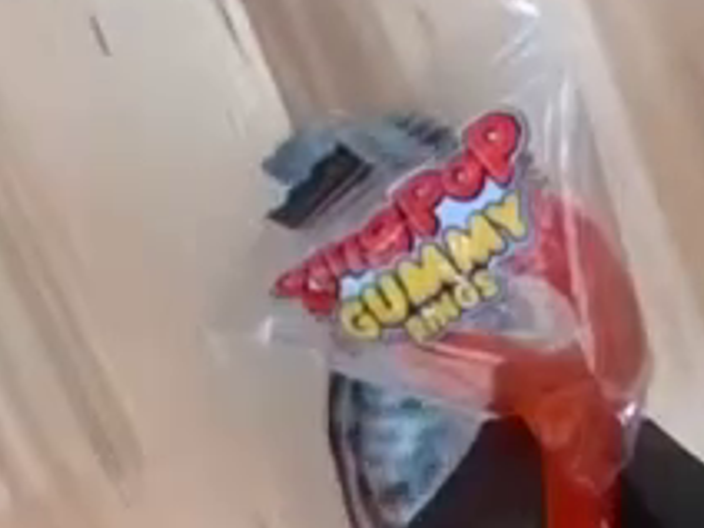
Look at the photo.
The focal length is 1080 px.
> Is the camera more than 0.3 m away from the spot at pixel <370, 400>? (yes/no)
no
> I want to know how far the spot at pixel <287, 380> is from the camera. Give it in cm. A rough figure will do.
16 cm
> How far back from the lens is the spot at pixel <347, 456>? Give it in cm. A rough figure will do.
15 cm
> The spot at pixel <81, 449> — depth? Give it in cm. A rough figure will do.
18 cm
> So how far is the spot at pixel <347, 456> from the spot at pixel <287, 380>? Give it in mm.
15 mm
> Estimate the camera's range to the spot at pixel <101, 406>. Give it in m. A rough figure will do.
0.17 m
